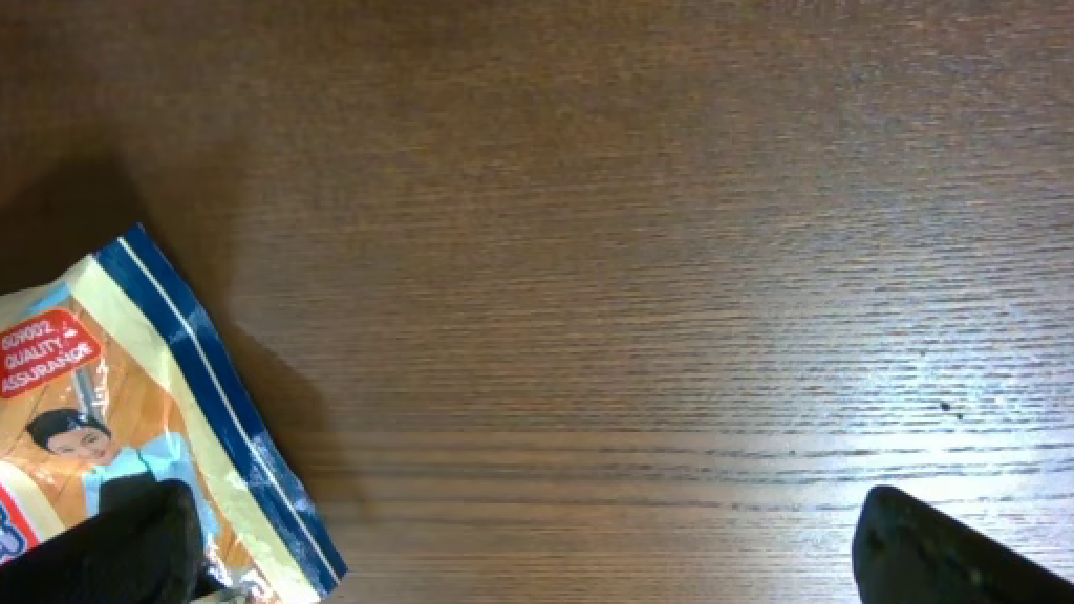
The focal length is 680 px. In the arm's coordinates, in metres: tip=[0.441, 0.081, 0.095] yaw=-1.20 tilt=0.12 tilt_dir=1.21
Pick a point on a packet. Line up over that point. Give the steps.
Packet: pixel (53, 397)
Going straight down, the gripper lands at: (558, 271)
Gap right in the picture ≈ -0.136 m
Gap up in the picture ≈ -0.032 m
Picture right, in the arm's axes = (cos(yaw), sin(yaw)) = (cos(-1.20), sin(-1.20)) = (0.362, -0.932)
Picture up, in the arm's axes = (-sin(yaw), cos(yaw)) = (0.932, 0.362)
Move = gap right * picture right + gap up * picture up = -0.136 * (0.362, -0.932) + (-0.032) * (0.932, 0.362) = (-0.079, 0.115) m
Goal = tip + move = (0.441, 0.081) + (-0.079, 0.115) = (0.362, 0.196) m
Length of the move = sqrt((-0.079)^2 + 0.115^2) = 0.140 m
Already lined up (within 0.02 m)? 0.140 >= 0.02, so no
